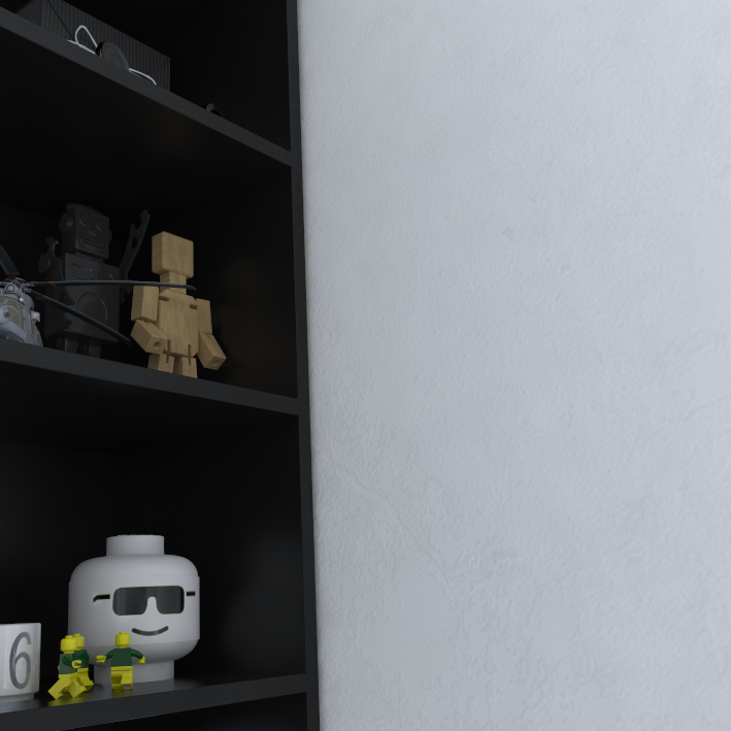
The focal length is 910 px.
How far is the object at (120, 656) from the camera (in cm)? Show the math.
Endpoints: (121, 631), (129, 688)
Physical span: about 5.6 cm
Span in pixels = sqrt((129 - 121)^2 + (688 - 631)^2) = 58 px
Distance = focal length * physical span / span in pixels = 910 * 5.6 / 58 = 87.9 cm
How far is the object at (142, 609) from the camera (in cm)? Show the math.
Endpoints: (134, 534), (134, 683)
Physical span: about 16.4 cm
Span in pixels = 683 - 534 = 149 px
Distance = focal length * physical span / span in pixels = 910 * 16.4 / 149 = 100.2 cm
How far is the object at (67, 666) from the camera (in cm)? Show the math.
Endpoints: (71, 635), (71, 697)
Physical span: about 5.6 cm
Span in pixels = 697 - 635 = 62 px
Distance = focal length * physical span / span in pixels = 910 * 5.6 / 62 = 82.2 cm
